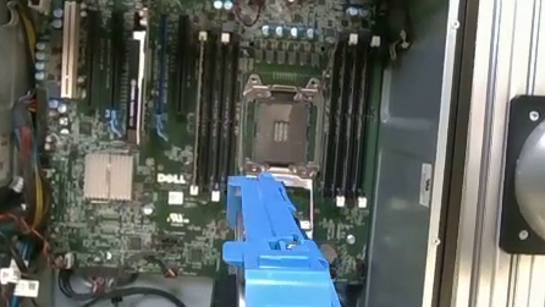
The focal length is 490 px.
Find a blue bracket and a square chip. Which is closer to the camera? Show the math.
Blue bracket: at (293, 301), depth ≈ 11.1 cm
Square chip: at (282, 118), depth ≈ 45.4 cm
Comparison: 11.1 < 45.4
Answer: blue bracket
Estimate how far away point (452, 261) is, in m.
0.32
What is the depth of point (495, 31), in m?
0.48
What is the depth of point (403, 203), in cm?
38.1
